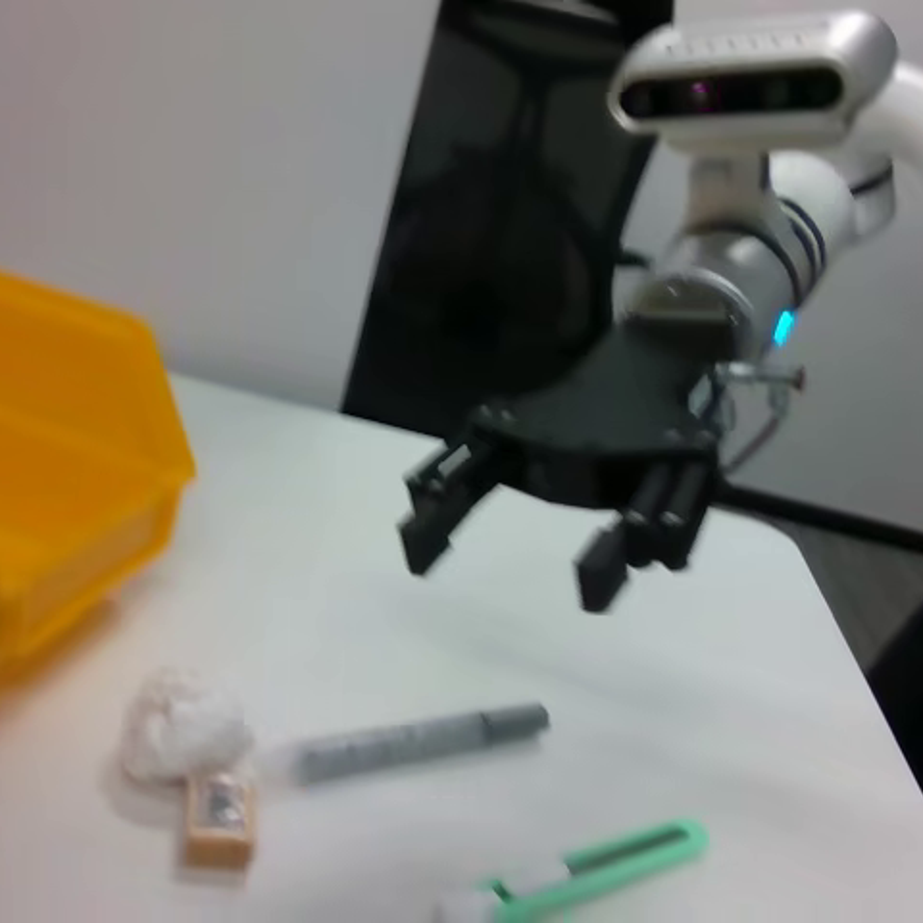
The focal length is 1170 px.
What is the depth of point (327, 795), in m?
0.469
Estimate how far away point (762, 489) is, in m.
2.760
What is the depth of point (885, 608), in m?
2.654
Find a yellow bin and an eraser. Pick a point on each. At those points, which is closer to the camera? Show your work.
Yellow bin: at (64, 479), depth ≈ 58.6 cm
Eraser: at (218, 798), depth ≈ 44.5 cm
Compare the depths: 44.5 < 58.6
Answer: eraser
